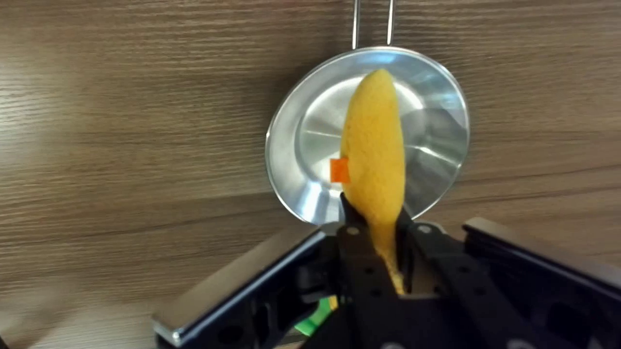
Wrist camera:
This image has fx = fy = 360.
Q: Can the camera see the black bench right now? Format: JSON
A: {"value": false}
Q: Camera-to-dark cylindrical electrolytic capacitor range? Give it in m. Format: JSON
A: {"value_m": null}
Q: From the surface at (244, 214), how far is the pan at (290, 140)? Give it in m. Format: JSON
A: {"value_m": 0.084}
